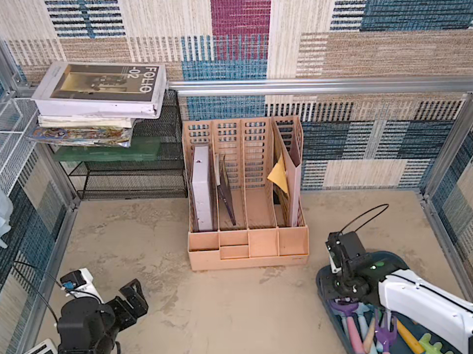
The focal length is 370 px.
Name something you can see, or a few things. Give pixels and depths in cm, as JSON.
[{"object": "stack of magazines", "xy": [76, 131], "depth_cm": 83.8}, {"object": "white folio book", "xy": [67, 89], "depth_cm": 84.9}, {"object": "dark navy notebook", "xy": [221, 185], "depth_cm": 101.2}, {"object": "white grey book", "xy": [202, 180], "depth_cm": 97.0}, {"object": "yellow paper folder", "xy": [277, 177], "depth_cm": 91.2}, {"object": "green folder on shelf", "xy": [140, 149], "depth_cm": 103.2}]
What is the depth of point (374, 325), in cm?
89.5
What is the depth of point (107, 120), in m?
0.836
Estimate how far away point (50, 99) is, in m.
0.810
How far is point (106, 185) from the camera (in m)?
1.232
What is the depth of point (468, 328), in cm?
48.3
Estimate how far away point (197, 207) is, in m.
1.043
